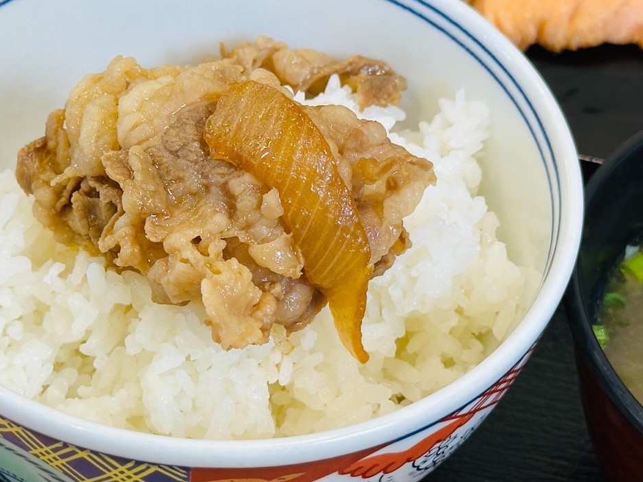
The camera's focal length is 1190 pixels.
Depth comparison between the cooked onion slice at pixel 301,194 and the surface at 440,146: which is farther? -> The surface at 440,146.
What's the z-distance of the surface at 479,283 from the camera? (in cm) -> Roughly 26.4 centimeters.
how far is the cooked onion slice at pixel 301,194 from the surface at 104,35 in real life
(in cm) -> Roughly 9.1 centimeters.
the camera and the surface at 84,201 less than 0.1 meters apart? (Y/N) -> N.
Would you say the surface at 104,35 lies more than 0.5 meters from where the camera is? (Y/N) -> N.
